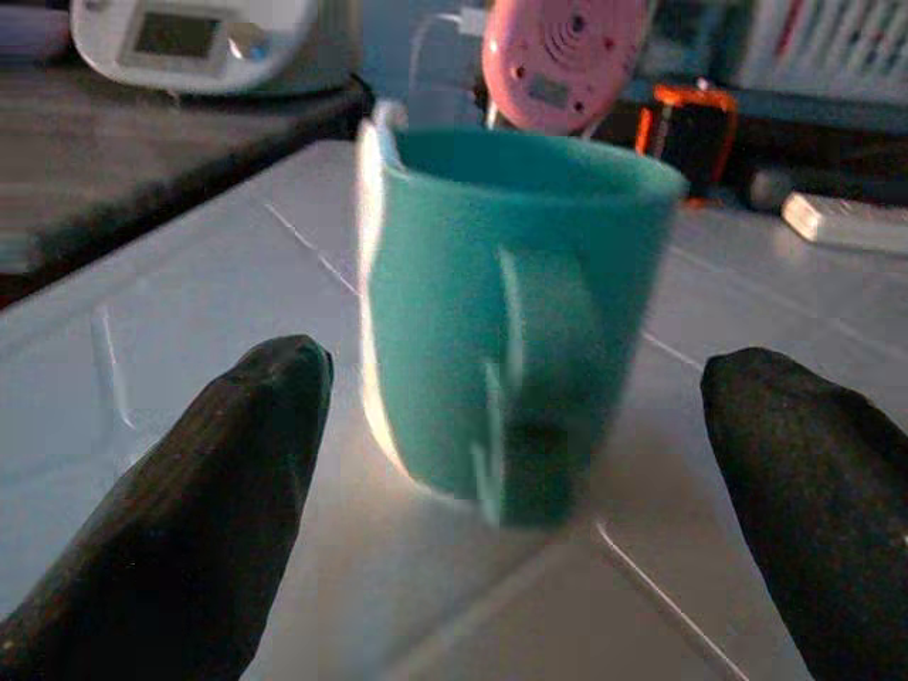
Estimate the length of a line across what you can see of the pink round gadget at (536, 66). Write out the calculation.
Actual size: about 13.0 cm
Edge pixels: (483, 66), (633, 66)
Size in the image = 633 - 483 = 150 px
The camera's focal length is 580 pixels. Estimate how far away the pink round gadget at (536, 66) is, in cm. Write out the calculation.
Depth = focal length * actual size / size in the image = 580 * 13.0 / 150 = 50.3 cm
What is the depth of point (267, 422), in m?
0.074
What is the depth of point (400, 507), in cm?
15.9
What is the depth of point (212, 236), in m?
0.329
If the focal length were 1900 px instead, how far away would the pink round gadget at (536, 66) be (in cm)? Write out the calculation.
Depth = focal length * actual size / size in the image = 1900 * 13.0 / 150 = 164.7 cm
